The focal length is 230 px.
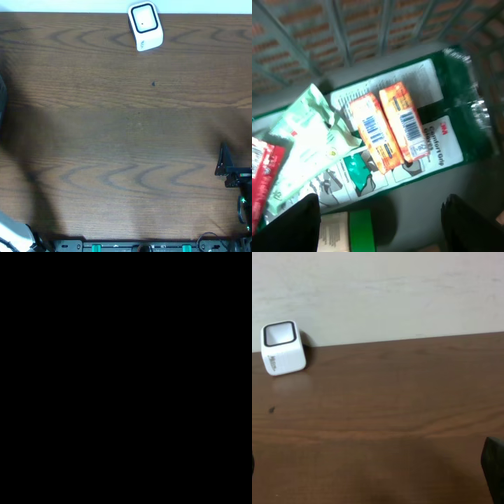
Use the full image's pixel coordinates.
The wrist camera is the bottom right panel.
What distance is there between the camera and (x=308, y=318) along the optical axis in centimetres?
57.2

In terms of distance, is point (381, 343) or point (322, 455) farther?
point (381, 343)

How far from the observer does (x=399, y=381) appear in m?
0.43

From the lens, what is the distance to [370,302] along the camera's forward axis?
55.3 centimetres

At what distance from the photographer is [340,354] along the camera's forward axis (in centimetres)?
55.5

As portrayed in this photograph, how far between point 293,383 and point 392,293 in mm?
311

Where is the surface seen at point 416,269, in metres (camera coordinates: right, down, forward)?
(0.087, -0.244, 0.517)

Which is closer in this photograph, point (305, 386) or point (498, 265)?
point (305, 386)

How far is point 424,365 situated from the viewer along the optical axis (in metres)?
0.48

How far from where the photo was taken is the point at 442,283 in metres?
0.53

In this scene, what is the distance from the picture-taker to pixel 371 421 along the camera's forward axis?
347 millimetres

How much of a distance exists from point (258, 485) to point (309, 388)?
206 mm

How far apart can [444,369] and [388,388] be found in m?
0.12

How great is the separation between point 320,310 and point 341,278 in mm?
94

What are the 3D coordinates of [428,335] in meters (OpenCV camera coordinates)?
(0.129, -0.112, 0.601)

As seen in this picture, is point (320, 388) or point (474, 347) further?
point (474, 347)

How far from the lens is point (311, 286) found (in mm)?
529
